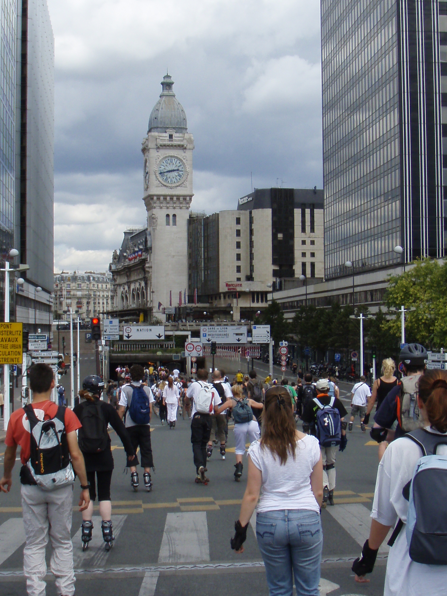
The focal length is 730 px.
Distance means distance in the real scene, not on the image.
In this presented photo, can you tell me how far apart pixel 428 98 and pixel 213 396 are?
65624 millimetres

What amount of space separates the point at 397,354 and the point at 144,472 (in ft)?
167

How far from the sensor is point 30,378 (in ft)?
19.5

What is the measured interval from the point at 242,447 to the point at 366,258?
230 feet

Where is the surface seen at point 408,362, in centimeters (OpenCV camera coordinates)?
(212, 75, 837)

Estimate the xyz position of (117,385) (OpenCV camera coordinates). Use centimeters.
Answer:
(-533, 440, 3635)

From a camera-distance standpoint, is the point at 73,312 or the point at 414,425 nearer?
the point at 414,425

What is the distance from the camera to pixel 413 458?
3.60m

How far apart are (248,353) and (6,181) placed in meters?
33.1

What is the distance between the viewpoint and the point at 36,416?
19.1ft

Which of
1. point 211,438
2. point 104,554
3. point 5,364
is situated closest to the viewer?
point 104,554

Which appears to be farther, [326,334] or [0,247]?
[326,334]

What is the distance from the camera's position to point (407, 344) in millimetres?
8232

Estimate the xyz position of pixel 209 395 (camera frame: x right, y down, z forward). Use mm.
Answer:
(-252, 1800, 13354)

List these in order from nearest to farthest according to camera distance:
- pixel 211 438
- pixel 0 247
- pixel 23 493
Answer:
pixel 23 493
pixel 211 438
pixel 0 247

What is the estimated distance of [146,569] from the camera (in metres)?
7.33

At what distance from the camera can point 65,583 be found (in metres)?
5.93

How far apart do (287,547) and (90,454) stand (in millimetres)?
3865

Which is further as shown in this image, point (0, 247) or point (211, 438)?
point (0, 247)

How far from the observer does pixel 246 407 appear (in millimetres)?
11582

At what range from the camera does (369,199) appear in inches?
3154

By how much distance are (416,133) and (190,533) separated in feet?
225

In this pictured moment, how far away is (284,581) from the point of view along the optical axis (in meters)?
4.63
